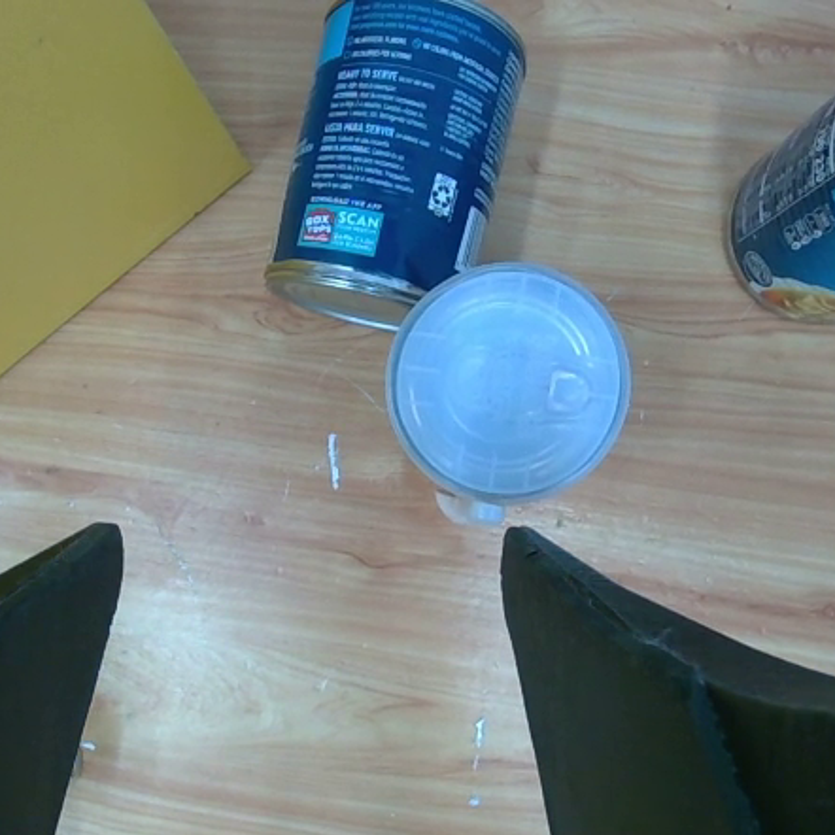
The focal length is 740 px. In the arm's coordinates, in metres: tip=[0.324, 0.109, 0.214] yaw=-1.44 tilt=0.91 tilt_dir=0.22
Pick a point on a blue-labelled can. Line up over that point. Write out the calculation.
Blue-labelled can: pixel (418, 76)
Spot straight below the gripper: (376, 508)
Gap right in the image ≈ 0.021 m
Gap up in the image ≈ 0.158 m
Image right, in the arm's axes = (cos(yaw), sin(yaw)) = (cos(-1.44), sin(-1.44)) = (0.130, -0.991)
Image up, in the arm's axes = (-sin(yaw), cos(yaw)) = (0.991, 0.130)
Move = gap right × image right + gap up × image up = 0.021 × (0.130, -0.991) + 0.158 × (0.991, 0.130) = (0.159, 0.000) m
Target = tip + move = (0.324, 0.109) + (0.159, 0.000) = (0.483, 0.109) m
Length of the move = √(0.159² + 0.000²) = 0.159 m
Already lined up (within 0.02 m)? 0.159 ≥ 0.02, so no
